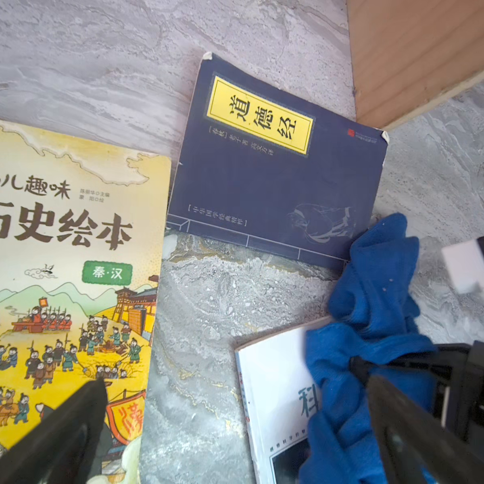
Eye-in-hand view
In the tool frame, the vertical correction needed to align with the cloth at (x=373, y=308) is 0.056 meters down.
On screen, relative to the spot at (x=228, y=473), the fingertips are higher.
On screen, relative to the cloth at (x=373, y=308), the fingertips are lower.
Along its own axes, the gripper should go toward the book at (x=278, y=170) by 0.036 meters to the right and 0.031 meters up.
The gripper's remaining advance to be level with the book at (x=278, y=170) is 0.169 meters.
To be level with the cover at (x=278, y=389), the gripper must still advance 0.084 meters.
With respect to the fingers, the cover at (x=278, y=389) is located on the right.
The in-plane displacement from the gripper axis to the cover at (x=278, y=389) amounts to 0.034 meters to the right and 0.116 meters down.
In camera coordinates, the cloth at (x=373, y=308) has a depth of 0.215 meters.
